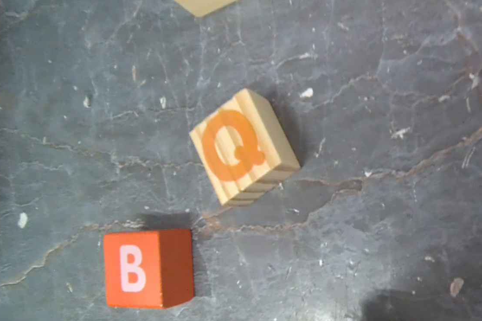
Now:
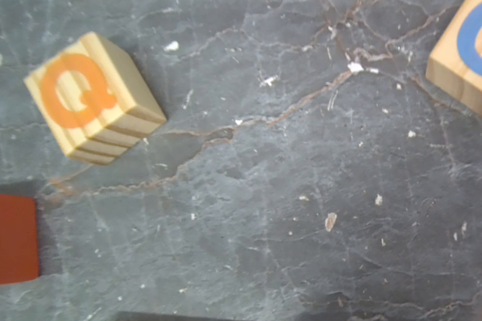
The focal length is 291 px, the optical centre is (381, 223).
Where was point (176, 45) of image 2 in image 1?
[311, 92]
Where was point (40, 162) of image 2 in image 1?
[194, 198]
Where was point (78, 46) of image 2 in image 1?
[232, 102]
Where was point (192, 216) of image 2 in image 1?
[320, 262]
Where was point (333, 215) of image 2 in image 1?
[460, 280]
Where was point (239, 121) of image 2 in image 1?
[368, 173]
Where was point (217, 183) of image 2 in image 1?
[345, 234]
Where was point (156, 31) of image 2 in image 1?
[293, 78]
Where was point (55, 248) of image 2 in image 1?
[205, 275]
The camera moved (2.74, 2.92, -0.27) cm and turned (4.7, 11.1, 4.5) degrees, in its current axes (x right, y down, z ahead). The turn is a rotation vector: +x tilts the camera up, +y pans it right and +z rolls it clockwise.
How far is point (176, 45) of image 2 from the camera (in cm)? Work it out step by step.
Same point in image 1: (311, 92)
Lens distortion: small, but non-square pixels can throw off triangulation
Depth ≈ 11.4 cm
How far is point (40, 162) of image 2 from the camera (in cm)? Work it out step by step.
Same point in image 1: (194, 198)
Lens distortion: small
Without the rotation = (194, 198) rotated by (-4.7, -11.1, -4.5) degrees = (101, 239)
Disparity in y = 239 − 162 = 77 px
Pixels from centre = 239 − 223 = 16 px
Depth = (focal length × move down − pixels from centre × move ahead) ÷ disparity = (291 × 2.92 − 16 × (-0.27)) ÷ 77 = (849.72 − (-4.32)) ÷ 77 = 854.04 ÷ 77 = 11.1 cm
